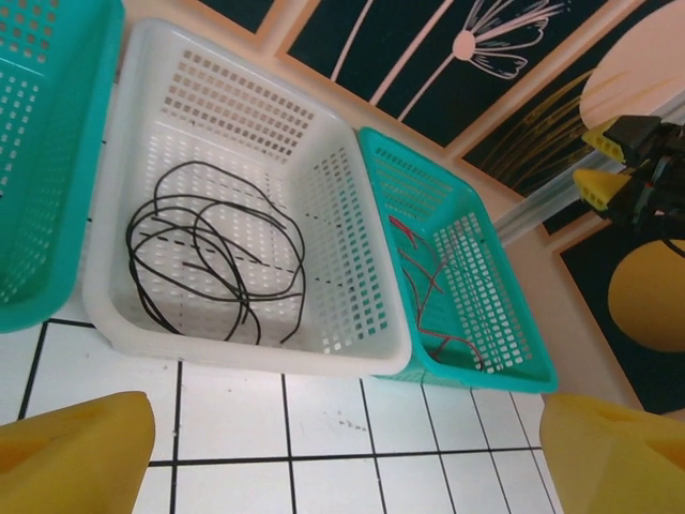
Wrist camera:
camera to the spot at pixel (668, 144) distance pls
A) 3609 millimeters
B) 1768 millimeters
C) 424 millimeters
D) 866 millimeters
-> C
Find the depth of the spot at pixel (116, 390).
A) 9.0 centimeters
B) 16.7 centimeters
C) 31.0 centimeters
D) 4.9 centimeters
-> C
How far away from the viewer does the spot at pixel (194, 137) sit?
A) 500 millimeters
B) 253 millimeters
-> A
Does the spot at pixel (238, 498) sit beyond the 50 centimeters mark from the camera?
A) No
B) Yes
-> A
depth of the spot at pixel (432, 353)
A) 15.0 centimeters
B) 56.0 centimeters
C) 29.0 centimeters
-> B
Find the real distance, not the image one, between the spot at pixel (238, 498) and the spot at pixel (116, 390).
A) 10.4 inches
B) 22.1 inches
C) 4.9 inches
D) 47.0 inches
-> C
